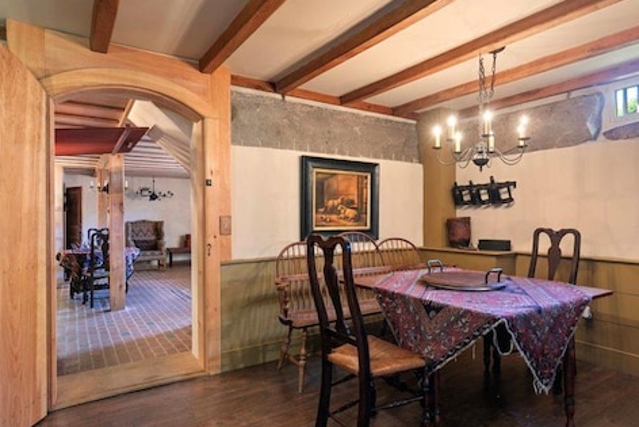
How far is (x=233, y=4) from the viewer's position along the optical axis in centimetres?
236

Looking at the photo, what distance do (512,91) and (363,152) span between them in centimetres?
156

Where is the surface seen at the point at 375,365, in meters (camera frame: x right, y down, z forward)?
(0.29, 0.78, 1.99)

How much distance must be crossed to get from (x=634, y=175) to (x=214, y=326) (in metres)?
3.62

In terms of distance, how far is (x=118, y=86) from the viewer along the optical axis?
2888 millimetres

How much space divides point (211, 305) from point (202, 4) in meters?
2.16

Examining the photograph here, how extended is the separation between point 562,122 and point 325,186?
2309 millimetres

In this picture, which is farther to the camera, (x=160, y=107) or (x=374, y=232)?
(x=374, y=232)

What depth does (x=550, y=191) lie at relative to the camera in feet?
12.0

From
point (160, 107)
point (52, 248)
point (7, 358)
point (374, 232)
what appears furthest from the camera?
point (374, 232)

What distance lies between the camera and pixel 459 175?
14.7 feet

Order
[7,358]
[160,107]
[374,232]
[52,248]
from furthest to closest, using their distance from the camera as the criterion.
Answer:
[374,232], [160,107], [52,248], [7,358]

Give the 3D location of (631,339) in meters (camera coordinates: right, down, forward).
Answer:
(2.49, 1.00, 3.00)

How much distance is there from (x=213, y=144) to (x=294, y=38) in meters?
1.07

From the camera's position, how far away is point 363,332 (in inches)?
75.2

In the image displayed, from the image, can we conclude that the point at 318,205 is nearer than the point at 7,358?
No

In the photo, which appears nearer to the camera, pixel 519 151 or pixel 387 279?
pixel 387 279

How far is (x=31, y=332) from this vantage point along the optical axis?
8.05ft

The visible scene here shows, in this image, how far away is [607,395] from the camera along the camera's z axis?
8.66ft

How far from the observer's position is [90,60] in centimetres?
279

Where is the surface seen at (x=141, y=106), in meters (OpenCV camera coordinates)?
(-1.90, -1.14, 4.33)

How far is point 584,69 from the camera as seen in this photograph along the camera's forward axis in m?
3.17

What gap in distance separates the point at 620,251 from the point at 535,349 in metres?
1.92
